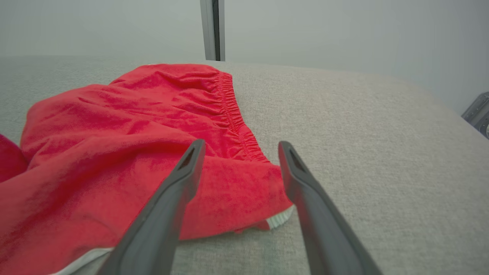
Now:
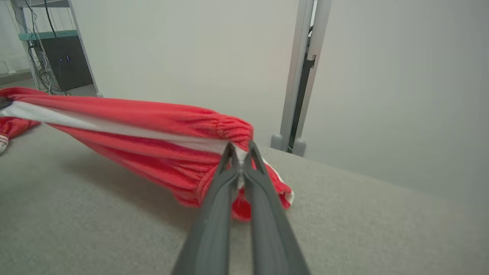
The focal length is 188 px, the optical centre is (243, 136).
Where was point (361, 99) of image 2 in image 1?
[267, 11]
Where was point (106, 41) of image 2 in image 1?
out of view
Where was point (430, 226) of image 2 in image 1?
[312, 74]
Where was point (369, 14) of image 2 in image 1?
out of view
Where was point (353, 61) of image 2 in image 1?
out of view
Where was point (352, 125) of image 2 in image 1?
[266, 39]
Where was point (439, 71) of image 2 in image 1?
out of view
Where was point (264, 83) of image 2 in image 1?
[179, 9]
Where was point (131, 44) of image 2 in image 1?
out of view
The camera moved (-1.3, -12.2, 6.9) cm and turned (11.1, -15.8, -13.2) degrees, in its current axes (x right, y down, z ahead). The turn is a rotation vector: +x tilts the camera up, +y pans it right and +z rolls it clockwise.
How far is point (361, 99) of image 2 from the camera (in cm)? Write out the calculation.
Match in image 1: (267, 11)
Lens distortion: small
Without the rotation = (267, 11) rotated by (-11.1, 15.8, 13.2) degrees = (342, 63)
Shift in y = 63 − 99 = -36 px
Pixels from centre = 63 − 136 = -73 px
Depth = (focal length × move down − pixels from centre × move ahead) / shift = (188 × (-12.2) − (-73) × 6.9) / (-36) = (-2293.6 − (-503.7)) / (-36) = -1789.9 / (-36) = 49.7 cm
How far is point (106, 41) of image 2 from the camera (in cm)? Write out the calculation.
Match in image 1: out of view, so can't triangulate
Estimated depth ≈ 79.3 cm
